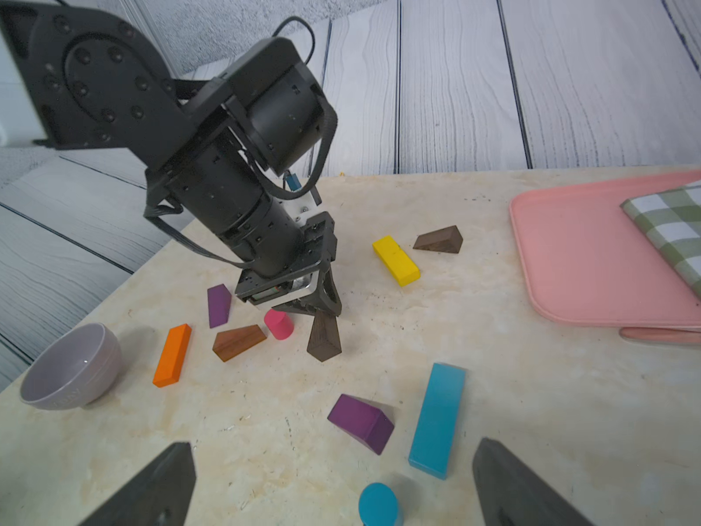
1. camera-to-spot at [165, 275] minus camera-to-pink cylinder at pixel [279, 324], in centimetres? Round it.
by 21 cm
2. camera-to-spot at [596, 132] minus camera-to-dark brown wedge at pixel [323, 339], in centimetres? Round it.
by 16 cm
3. camera-to-spot at [540, 252] minus camera-to-spot at [288, 283], in centimetres? Round it.
by 10 cm
4. camera-to-spot at [103, 252] minus camera-to-spot at [208, 308], in centimetres? Round it.
by 16 cm
5. Looking at this photo, what's the depth of the spot at [554, 186], in centimetres? Round it.
Estimated at 45 cm.
6. What's the straight distance from the pink cylinder at pixel [279, 324] over to the dark brown wedge at pixel [323, 339], in centimetres? Round it.
About 9 cm, straight-line.
